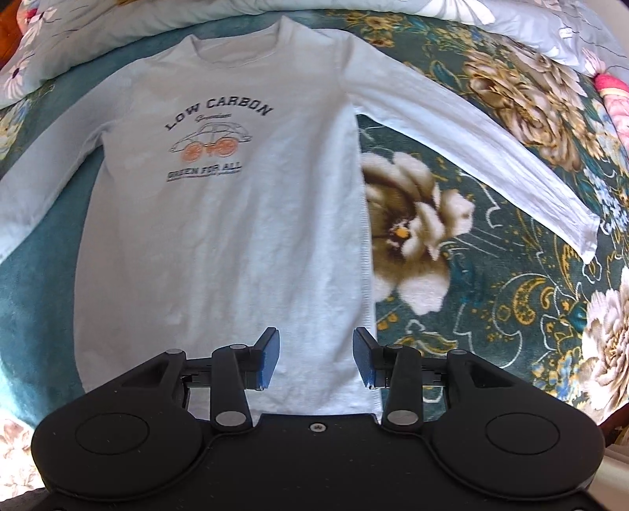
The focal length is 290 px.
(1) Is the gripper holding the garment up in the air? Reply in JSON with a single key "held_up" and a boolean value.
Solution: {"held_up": false}
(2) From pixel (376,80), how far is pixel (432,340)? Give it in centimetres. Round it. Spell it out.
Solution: thirty centimetres
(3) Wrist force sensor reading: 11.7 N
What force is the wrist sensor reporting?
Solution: 11.7 N
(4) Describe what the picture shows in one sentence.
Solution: A pale long-sleeved top with a printed car design is spread out on dark green floral bedding, with a black two-fingered gripper in front of it.
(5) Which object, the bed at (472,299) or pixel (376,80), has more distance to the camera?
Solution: pixel (376,80)
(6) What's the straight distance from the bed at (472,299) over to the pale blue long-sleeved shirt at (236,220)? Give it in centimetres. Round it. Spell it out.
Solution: twenty-four centimetres
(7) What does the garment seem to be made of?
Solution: Soft knitted fabric, probably cotton
